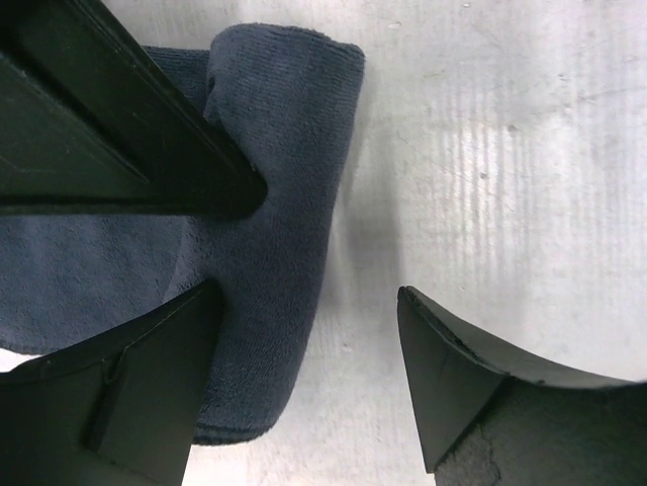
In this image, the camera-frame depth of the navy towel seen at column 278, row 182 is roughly 13.2 cm.
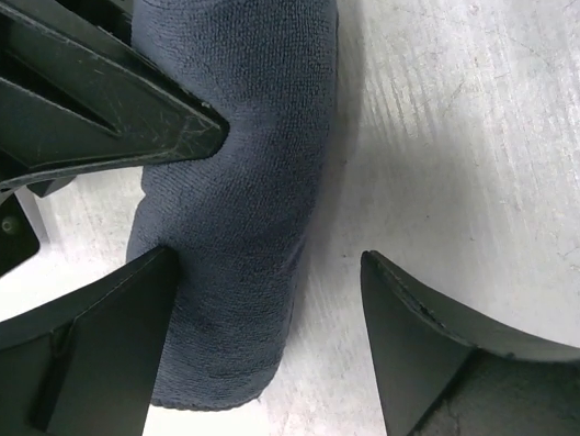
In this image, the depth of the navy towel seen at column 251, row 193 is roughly 13.3 cm.
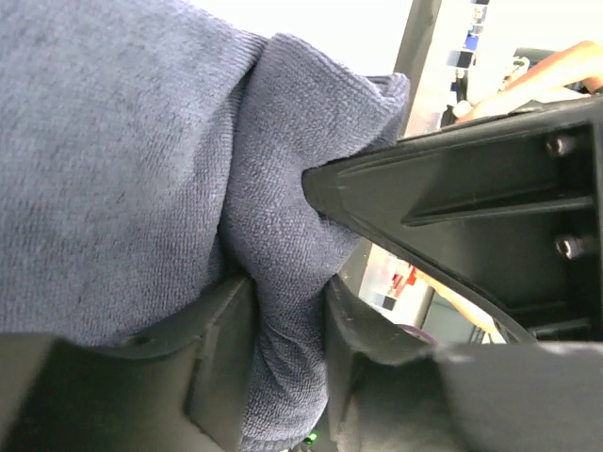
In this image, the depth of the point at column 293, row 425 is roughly 14.0 cm.
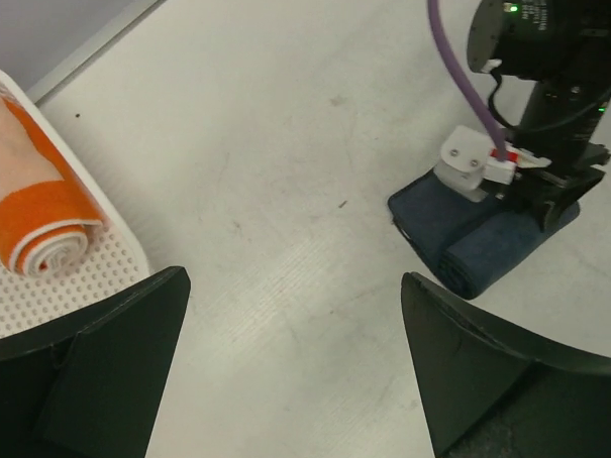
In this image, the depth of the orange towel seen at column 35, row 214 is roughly 37.5 cm.
